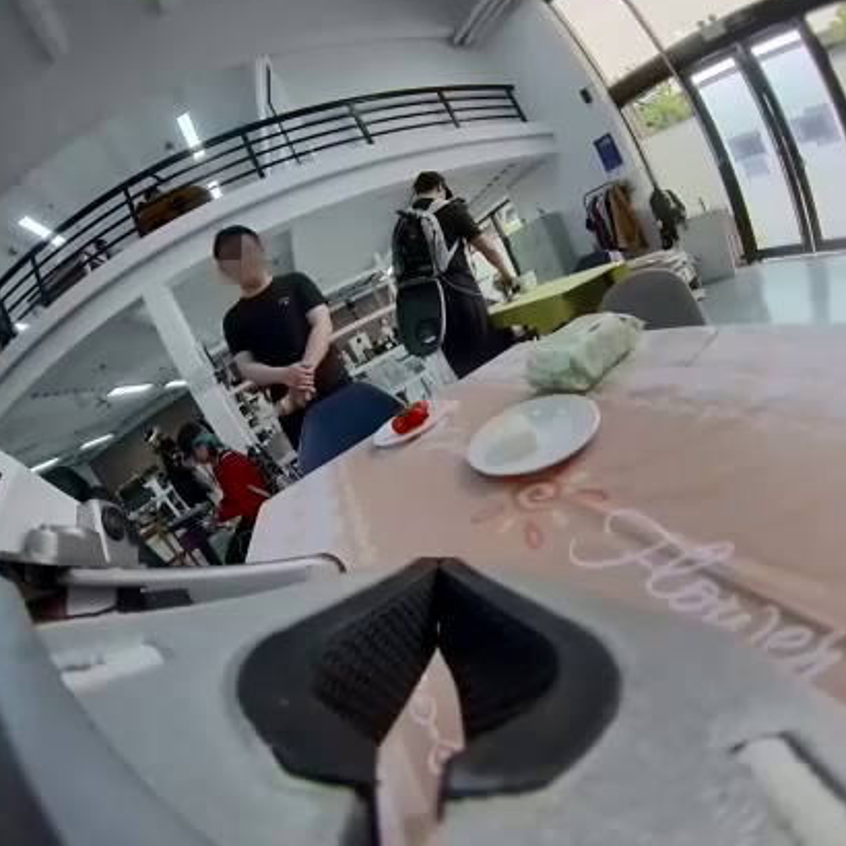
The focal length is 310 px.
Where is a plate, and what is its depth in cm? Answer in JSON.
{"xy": [541, 432], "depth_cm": 33.5}
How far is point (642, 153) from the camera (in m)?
2.776
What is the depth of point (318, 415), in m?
1.056
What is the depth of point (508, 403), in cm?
45.4
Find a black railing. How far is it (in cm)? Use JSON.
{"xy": [242, 155], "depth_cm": 242.2}
